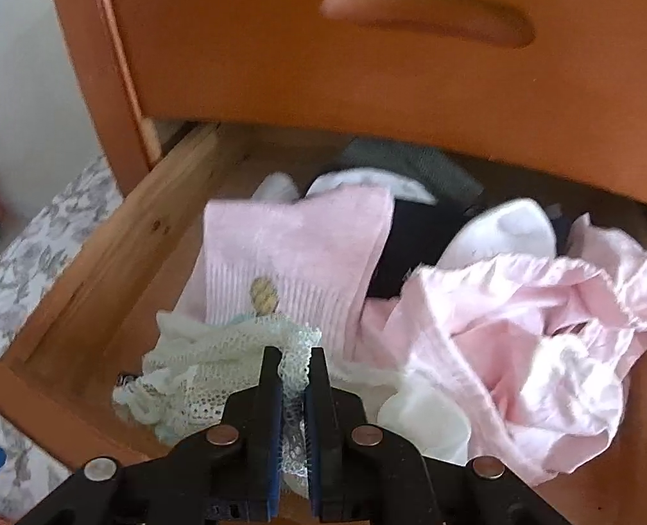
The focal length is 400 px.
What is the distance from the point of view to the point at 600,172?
172mm

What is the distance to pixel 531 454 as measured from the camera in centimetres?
13.7

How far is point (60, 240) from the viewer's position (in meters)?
0.551

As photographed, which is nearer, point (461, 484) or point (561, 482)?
point (461, 484)

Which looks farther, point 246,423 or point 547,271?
point 547,271

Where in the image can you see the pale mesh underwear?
(210, 365)

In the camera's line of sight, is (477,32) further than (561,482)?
No

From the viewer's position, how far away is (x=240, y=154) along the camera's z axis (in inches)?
13.95

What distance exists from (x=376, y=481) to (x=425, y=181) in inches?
7.46

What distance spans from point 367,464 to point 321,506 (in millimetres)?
13

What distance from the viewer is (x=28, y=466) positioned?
30.8cm

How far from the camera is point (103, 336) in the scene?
22.2 centimetres

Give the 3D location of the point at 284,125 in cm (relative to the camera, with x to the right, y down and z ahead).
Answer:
(-2.2, -8.0, 21.9)

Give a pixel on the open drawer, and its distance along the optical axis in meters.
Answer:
(76,290), 0.195 meters

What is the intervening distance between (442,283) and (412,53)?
0.360ft

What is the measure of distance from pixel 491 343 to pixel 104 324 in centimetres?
22.1

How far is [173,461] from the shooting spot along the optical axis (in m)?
0.065

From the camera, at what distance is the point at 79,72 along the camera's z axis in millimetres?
213

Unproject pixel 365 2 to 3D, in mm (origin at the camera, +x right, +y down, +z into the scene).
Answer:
(22, -120, 153)
